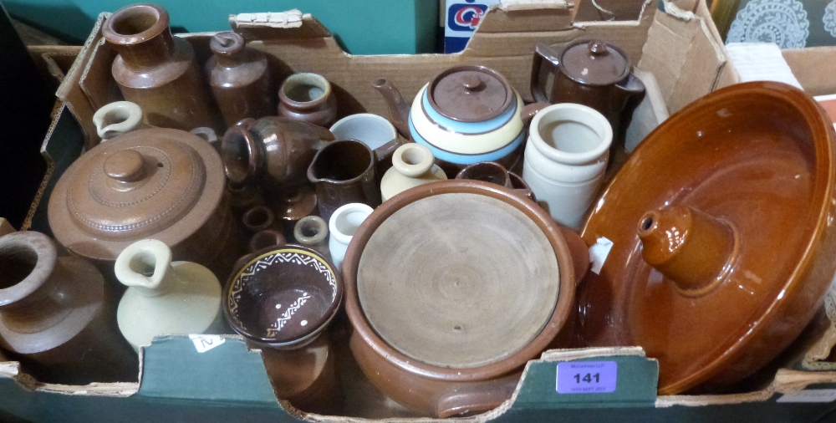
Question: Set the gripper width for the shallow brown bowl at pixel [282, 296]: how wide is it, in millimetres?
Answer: Around 108 millimetres across.

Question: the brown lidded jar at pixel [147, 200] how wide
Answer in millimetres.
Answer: Looks like 179 millimetres.

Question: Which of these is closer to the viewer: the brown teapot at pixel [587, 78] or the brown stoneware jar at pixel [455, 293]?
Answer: The brown stoneware jar, by the look of it.

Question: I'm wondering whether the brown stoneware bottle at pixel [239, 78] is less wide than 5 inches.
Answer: Yes.

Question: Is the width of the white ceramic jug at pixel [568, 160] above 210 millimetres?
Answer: No.

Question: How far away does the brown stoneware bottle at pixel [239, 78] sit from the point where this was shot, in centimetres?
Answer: The depth is 88.9 centimetres.

